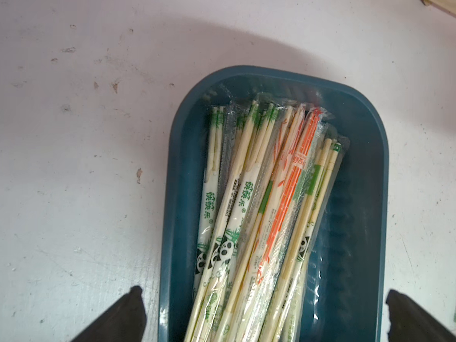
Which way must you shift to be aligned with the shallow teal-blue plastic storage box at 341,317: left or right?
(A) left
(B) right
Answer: B
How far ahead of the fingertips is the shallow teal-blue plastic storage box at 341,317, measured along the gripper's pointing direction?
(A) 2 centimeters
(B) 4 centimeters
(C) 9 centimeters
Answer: C
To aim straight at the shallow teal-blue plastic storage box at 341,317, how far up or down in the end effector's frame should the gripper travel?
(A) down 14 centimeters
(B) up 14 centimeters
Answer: A
